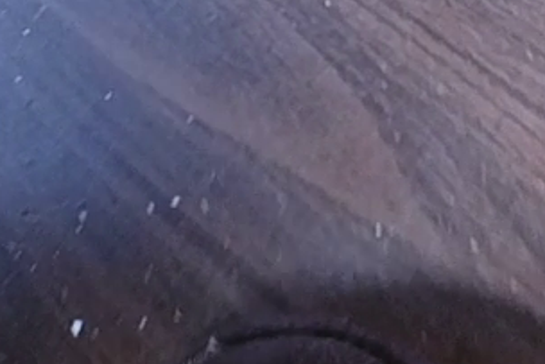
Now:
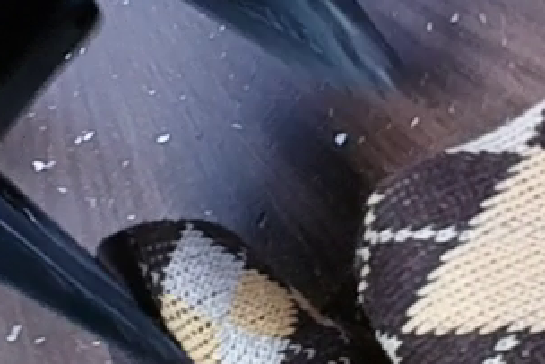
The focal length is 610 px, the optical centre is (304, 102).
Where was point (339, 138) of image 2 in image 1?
[75, 327]
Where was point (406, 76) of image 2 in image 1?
[130, 266]
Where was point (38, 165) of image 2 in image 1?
out of view
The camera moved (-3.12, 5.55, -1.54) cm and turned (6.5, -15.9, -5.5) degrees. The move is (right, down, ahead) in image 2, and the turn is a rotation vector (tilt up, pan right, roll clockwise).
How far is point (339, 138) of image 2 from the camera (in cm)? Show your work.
Same point in image 1: (75, 327)
Lens distortion: too large to triangulate
Estimated depth ≈ 15.1 cm
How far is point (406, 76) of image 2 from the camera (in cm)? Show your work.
Same point in image 1: (130, 266)
Lens distortion: too large to triangulate
Estimated depth ≈ 14.6 cm
